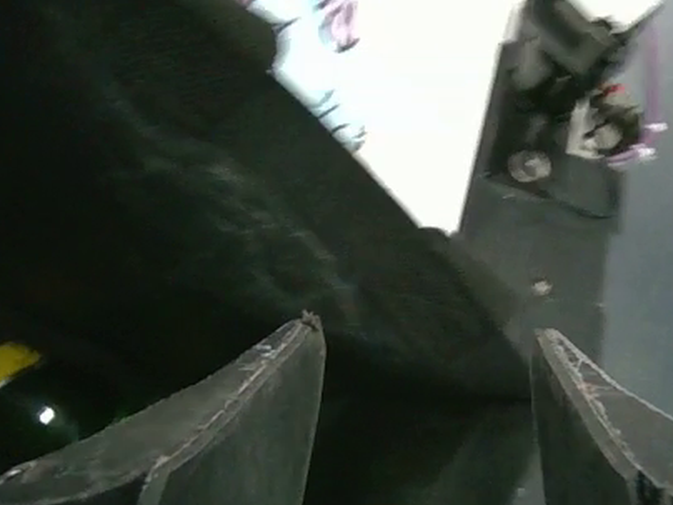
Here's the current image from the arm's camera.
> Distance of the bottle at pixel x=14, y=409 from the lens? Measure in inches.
15.5 inches
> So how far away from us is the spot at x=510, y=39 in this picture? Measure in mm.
637 millimetres
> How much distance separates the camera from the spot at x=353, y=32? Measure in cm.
48.6 centimetres
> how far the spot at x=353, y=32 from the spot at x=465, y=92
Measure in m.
0.157 metres
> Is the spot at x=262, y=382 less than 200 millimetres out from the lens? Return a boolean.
True
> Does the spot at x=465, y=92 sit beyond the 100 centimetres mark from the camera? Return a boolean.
False
